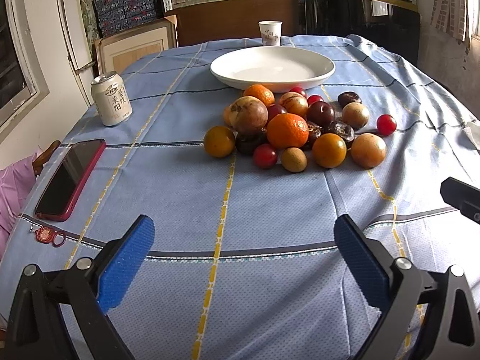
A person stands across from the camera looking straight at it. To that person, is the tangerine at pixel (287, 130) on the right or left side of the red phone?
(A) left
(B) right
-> (A)
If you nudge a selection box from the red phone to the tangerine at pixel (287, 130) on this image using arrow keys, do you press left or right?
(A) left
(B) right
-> (B)
